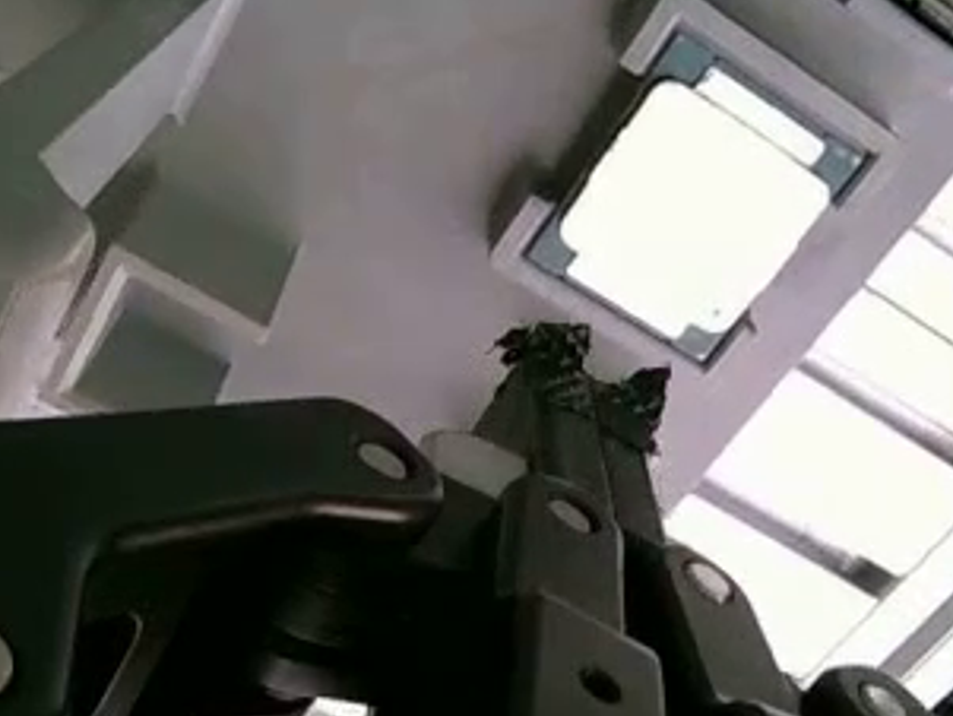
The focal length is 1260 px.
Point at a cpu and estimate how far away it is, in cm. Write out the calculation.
Location: (707, 204)
Opposite edges: (618, 315), (771, 98)
Apparent size = √((771 − 618)² + (315 − 98)²) = 266 px
Actual size ≈ 5.2 cm
Depth = focal length × actual size / apparent size = 1260 × 5.2 / 266 = 24.6 cm
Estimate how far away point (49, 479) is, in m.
0.09
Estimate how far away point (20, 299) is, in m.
0.13
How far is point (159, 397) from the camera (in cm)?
26.4
